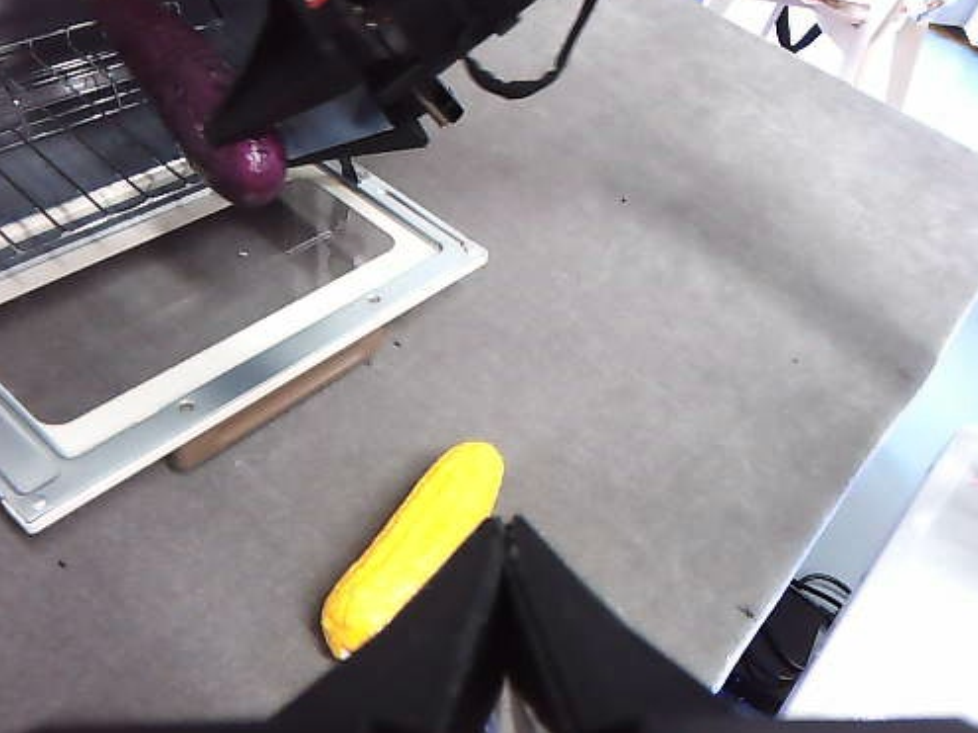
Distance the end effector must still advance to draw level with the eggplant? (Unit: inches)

About 14.0 inches, forward only.

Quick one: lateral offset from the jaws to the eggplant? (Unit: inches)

For the eggplant: 6.4 inches left.

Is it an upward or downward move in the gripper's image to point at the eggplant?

Should be up.

